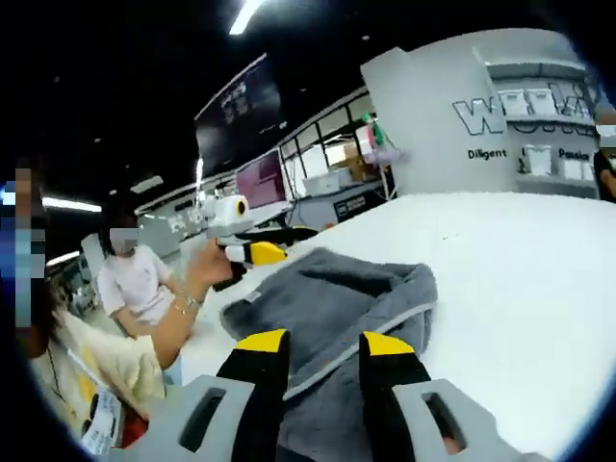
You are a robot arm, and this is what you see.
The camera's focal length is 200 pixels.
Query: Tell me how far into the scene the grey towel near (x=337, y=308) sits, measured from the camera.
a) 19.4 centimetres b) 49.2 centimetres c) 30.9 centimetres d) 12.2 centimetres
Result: c
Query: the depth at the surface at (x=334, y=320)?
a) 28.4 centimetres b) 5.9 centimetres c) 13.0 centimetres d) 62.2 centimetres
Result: a
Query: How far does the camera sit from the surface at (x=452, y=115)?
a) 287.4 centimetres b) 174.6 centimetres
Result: b
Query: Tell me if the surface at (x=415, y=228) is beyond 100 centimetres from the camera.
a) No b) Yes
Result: a
